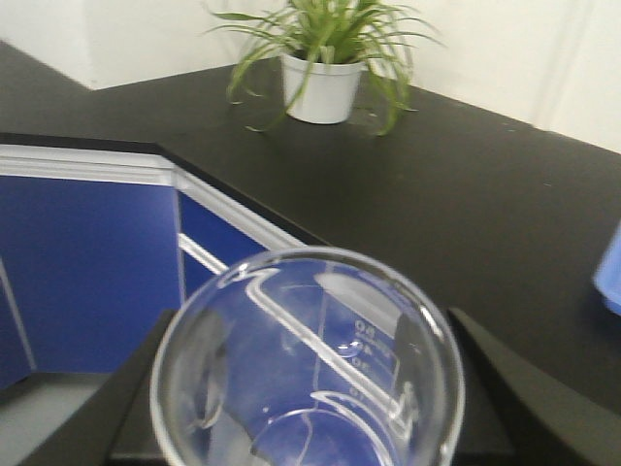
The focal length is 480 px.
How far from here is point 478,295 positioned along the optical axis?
0.588m

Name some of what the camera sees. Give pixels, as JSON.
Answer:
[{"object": "beaker", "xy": [310, 369]}]

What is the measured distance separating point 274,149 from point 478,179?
37.2cm

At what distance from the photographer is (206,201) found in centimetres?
88.4

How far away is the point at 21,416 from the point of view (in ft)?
3.945

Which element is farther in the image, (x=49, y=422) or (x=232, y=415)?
(x=49, y=422)

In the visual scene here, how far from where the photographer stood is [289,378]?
0.394 feet

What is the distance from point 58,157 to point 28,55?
19.45 inches

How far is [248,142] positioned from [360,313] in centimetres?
82.9

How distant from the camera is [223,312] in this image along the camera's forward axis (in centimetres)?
11.3

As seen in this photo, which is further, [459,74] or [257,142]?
[459,74]

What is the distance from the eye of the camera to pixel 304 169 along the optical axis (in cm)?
83.4

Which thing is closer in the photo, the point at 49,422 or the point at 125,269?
the point at 125,269

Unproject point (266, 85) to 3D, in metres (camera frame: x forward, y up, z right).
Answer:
(1.185, 0.319, -0.108)

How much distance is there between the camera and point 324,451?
0.121 m

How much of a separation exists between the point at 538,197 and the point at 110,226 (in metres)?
0.807

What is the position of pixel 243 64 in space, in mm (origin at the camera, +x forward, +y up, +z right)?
(1031, 323, -144)

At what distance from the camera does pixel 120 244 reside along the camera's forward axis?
3.291 feet
